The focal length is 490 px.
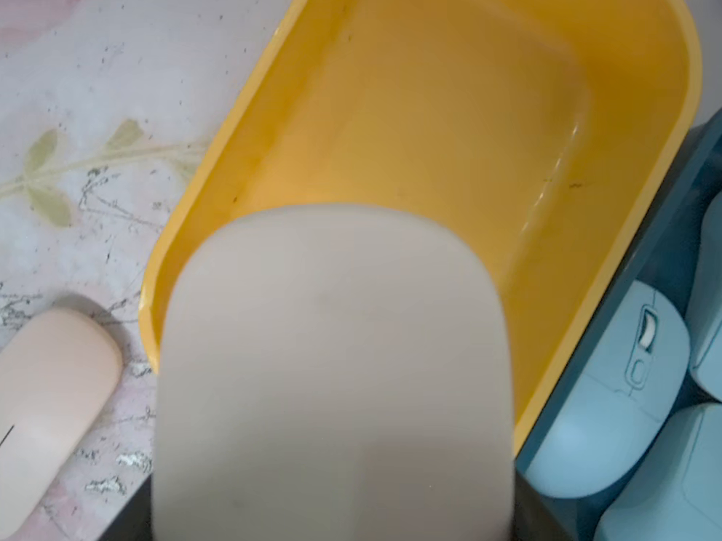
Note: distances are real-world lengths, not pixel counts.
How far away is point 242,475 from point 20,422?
213 mm

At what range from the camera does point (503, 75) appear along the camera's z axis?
25.9 centimetres

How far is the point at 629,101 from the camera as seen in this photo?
23.2 centimetres

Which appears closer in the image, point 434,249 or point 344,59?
point 434,249

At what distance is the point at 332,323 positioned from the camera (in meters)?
0.075

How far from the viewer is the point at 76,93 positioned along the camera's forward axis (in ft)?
0.797

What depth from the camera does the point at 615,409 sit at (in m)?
0.238

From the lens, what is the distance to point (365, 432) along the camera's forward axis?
2.96 inches

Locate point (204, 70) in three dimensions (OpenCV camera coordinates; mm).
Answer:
(-85, -101, 249)

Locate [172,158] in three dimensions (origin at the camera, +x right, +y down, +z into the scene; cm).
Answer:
(-10.1, -5.7, 25.0)

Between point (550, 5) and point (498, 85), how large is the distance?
4.2 centimetres

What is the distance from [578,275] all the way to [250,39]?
0.636ft

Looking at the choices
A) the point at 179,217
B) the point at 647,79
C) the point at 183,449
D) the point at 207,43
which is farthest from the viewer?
the point at 207,43

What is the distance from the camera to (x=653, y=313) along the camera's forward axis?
25.1cm

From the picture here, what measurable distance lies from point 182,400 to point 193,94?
0.701 feet

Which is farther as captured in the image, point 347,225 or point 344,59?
point 344,59

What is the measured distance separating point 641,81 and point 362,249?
0.208 m

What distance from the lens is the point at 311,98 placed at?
0.248 meters

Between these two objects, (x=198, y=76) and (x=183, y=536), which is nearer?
(x=183, y=536)

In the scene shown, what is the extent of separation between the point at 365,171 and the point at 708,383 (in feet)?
0.644

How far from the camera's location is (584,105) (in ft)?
0.850

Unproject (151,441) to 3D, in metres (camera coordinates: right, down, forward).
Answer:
(-0.111, 0.082, 0.258)

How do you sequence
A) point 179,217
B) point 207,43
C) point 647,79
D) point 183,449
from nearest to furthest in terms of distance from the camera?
point 183,449 → point 179,217 → point 647,79 → point 207,43
